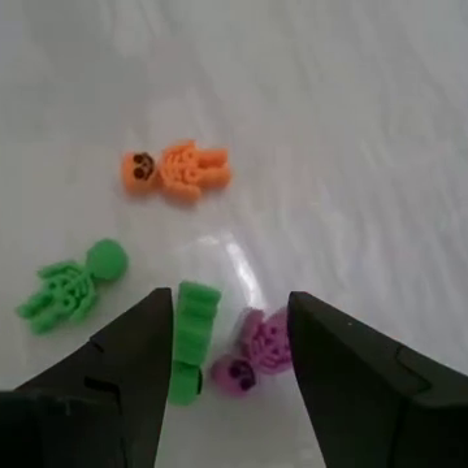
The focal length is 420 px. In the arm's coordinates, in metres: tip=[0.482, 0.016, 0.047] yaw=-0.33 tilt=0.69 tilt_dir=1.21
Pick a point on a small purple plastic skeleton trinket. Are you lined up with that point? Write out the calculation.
Small purple plastic skeleton trinket: pixel (252, 354)
Going straight down, the gripper lands at: (228, 320)
Offset right in the picture ≈ 0.006 m
Offset up in the picture ≈ -0.011 m
Picture right, in the arm's axes = (cos(yaw), sin(yaw)) = (cos(-0.33), sin(-0.33)) = (0.946, -0.324)
Picture up, in the arm's axes = (-sin(yaw), cos(yaw)) = (0.324, 0.946)
Move = offset right × picture right + offset up × picture up = 0.006 × (0.946, -0.324) + (-0.011) × (0.324, 0.946) = (0.002, -0.012) m
New position = tip + move = (0.482, 0.016) + (0.002, -0.012) = (0.484, 0.004) m
Length of the move = √(0.002² + (-0.012)²) = 0.012 m
Lined up (within 0.02 m)? 0.012 < 0.02, so yes
